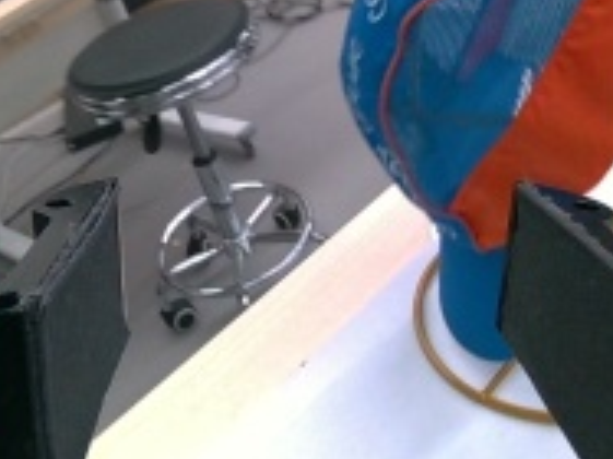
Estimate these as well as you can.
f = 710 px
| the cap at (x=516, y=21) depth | 241 mm |
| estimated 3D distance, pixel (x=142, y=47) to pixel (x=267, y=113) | 903 mm |
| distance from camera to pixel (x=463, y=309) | 374 mm |
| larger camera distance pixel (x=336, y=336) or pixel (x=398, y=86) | Pixel (x=336, y=336) |
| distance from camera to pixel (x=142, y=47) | 1101 mm |
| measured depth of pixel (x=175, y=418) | 421 mm |
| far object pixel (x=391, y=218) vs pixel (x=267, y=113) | Pixel (x=267, y=113) |
